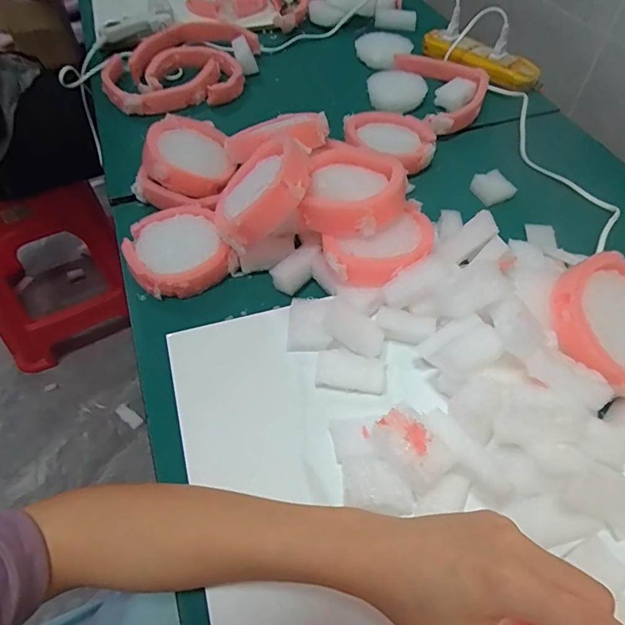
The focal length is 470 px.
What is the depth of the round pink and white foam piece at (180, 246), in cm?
45.0
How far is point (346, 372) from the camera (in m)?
0.368
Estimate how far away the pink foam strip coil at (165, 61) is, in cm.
66.5
